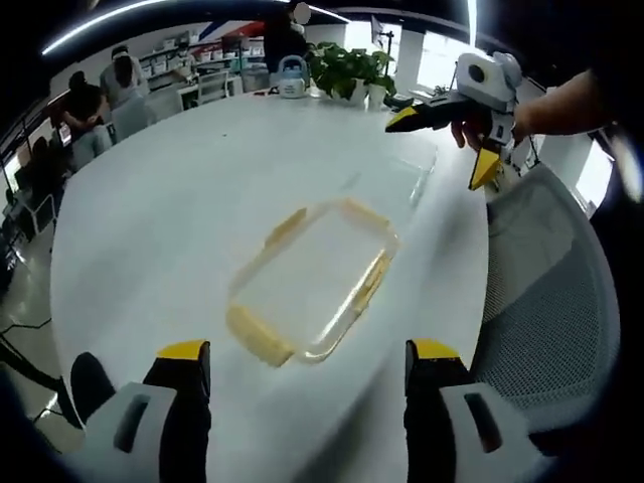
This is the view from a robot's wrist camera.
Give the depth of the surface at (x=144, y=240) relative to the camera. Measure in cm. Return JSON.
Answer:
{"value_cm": 21.5}
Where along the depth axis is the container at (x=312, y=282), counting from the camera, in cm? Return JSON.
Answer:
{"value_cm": 19.7}
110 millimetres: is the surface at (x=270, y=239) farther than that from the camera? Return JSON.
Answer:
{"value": true}
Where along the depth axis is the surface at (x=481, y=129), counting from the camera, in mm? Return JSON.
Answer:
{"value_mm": 200}
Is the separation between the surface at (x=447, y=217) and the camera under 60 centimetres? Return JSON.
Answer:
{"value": true}
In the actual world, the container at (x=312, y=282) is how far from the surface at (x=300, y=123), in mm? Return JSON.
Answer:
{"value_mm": 462}
